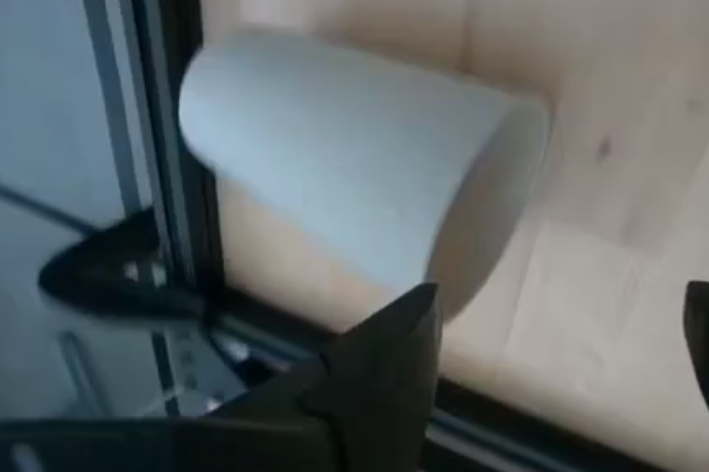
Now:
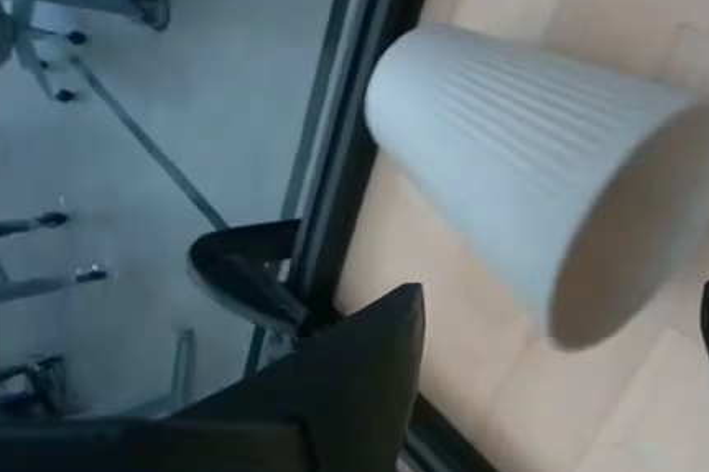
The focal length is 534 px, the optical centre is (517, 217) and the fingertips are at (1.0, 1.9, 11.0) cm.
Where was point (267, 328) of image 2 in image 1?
[166, 331]
